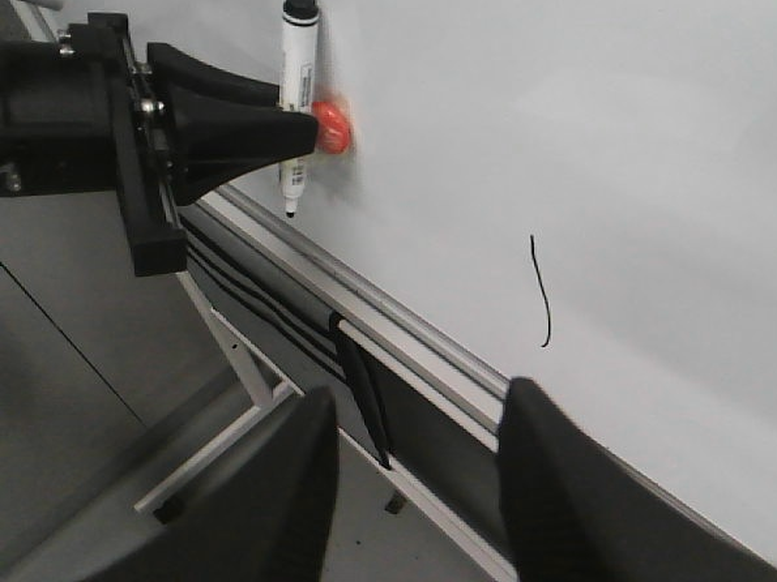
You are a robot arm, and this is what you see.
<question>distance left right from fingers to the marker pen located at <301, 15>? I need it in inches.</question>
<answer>2.0 to the left</answer>
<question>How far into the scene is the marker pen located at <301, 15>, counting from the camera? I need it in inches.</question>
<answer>10.9</answer>
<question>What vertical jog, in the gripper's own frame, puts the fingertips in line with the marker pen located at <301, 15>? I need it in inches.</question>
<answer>2.8 up</answer>
